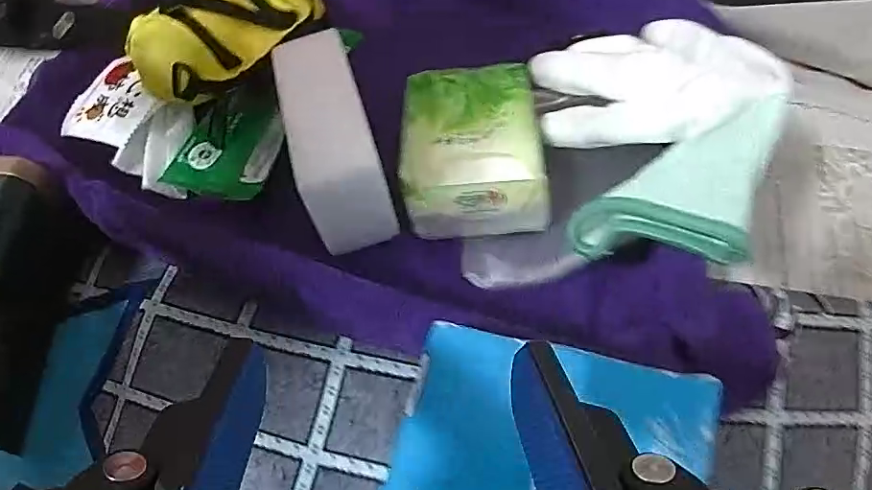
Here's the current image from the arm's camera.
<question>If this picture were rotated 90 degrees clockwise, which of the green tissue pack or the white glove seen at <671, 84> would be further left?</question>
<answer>the green tissue pack</answer>
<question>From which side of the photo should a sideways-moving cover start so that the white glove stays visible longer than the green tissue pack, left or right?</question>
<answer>left</answer>
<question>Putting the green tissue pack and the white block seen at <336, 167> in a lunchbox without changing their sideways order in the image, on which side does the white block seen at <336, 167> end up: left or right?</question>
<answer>left</answer>
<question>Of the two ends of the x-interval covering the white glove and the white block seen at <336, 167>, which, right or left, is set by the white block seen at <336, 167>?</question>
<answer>left</answer>
